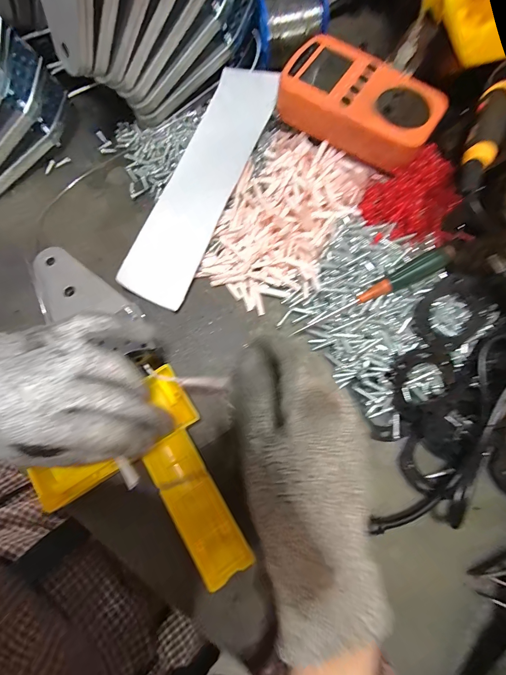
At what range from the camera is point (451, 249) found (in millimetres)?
244

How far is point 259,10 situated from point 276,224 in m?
0.196

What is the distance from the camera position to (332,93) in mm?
254

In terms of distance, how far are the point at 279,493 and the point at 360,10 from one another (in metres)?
0.493

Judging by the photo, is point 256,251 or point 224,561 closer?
point 224,561

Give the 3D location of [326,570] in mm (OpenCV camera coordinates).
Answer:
(34, 110, 152)

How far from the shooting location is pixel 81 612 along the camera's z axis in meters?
0.304

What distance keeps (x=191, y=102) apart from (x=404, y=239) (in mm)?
235

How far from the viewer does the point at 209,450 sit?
0.823 feet

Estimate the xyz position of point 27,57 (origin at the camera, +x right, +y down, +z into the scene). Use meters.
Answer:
(-0.182, -0.226, 0.261)

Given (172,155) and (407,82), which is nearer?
(407,82)

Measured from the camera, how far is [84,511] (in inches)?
9.23

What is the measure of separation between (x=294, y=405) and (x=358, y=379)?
10.8 cm

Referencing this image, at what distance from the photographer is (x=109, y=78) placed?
0.837ft

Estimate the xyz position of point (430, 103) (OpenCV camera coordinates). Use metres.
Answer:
(0.137, -0.180, 0.249)

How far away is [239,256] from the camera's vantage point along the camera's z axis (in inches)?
11.11

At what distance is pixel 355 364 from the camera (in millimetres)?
264

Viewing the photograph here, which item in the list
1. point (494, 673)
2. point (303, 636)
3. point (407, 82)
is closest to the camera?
point (303, 636)

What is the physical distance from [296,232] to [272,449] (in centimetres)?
18.5

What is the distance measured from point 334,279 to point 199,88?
0.221m

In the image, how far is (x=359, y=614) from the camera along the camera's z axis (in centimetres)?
14.9

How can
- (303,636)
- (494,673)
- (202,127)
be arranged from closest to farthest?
(303,636)
(494,673)
(202,127)

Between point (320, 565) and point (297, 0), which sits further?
point (297, 0)
